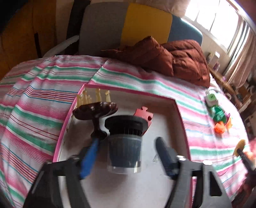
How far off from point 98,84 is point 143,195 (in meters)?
0.235

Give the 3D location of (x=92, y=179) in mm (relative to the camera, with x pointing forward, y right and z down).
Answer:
(106, -48, 93)

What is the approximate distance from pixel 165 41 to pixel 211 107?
26.59 inches

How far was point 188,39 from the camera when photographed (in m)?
0.573

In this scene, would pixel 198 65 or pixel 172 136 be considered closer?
pixel 172 136

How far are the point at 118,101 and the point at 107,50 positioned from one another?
0.245 metres

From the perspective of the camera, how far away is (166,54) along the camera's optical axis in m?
0.265

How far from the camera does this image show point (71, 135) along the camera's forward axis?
0.135 meters

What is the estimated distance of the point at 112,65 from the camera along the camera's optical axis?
0.912ft

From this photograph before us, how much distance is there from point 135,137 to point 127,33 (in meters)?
0.831

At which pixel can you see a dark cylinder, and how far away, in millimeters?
(124, 149), 99 millimeters

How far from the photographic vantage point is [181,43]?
43.0cm

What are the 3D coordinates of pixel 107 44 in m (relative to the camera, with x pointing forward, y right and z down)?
(0.676, -0.164, -0.569)

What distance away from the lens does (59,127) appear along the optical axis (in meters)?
0.144

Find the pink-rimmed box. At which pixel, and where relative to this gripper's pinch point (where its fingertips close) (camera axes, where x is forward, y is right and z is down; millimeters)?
[170, 117], offset (61, 92, -23)

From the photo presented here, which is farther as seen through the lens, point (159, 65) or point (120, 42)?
point (120, 42)

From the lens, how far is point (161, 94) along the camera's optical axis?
236 mm

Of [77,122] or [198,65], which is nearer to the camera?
[77,122]

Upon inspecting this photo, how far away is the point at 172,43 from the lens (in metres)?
0.452
